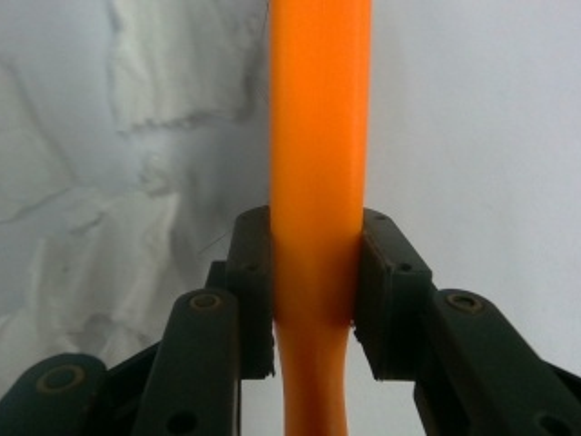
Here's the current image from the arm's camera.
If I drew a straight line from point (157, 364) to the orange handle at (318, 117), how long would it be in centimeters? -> 5.6 cm
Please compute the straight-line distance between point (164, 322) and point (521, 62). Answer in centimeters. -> 19.4 cm
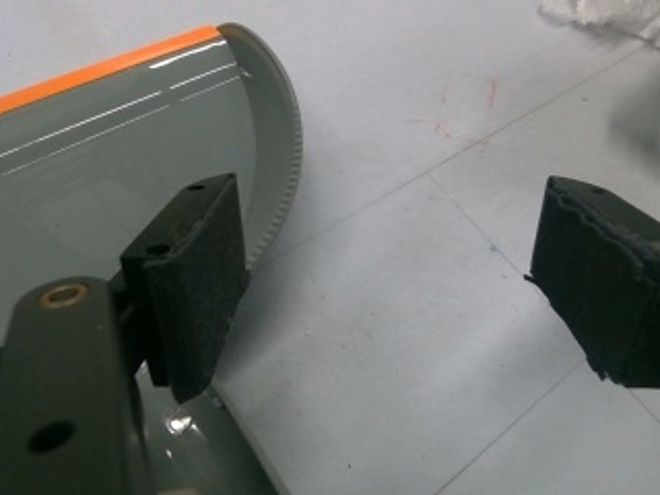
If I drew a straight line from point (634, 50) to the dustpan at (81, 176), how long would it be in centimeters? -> 27.2 cm
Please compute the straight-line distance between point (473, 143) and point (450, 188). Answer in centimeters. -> 2.8 cm
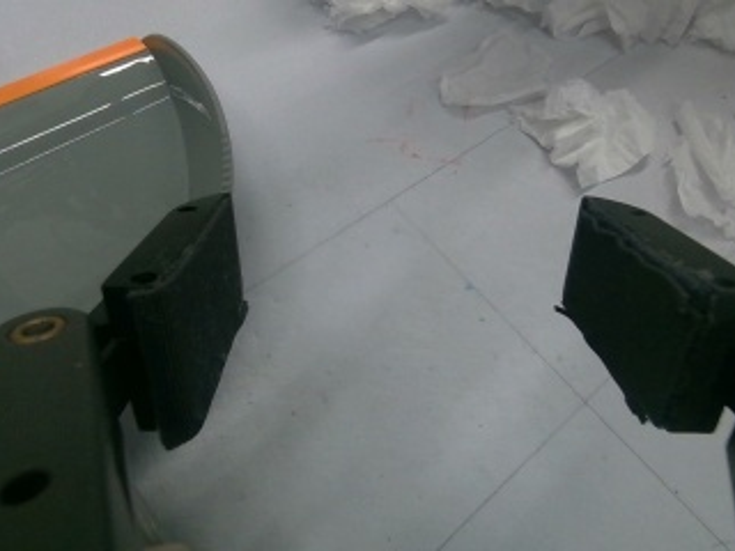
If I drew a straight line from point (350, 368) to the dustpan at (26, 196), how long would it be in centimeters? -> 12.7 cm
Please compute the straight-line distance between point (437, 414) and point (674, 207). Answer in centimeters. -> 12.2 cm
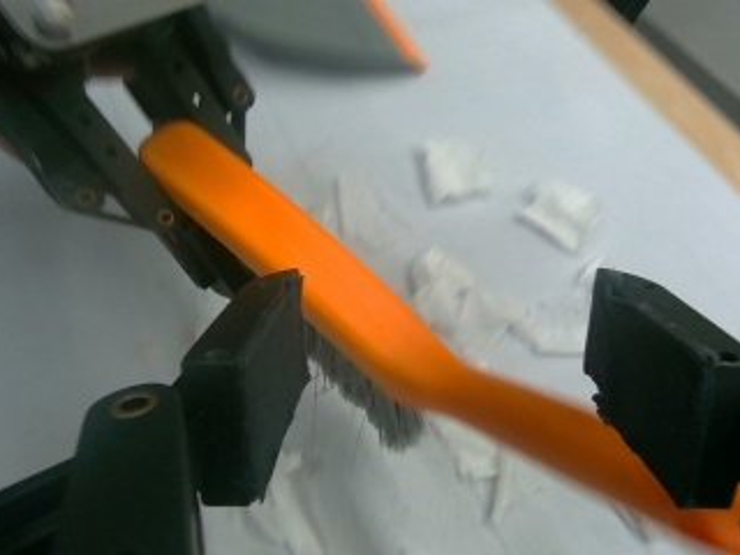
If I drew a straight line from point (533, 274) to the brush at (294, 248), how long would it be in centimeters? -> 19.4 cm
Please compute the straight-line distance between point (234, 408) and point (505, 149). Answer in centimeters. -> 31.9 cm
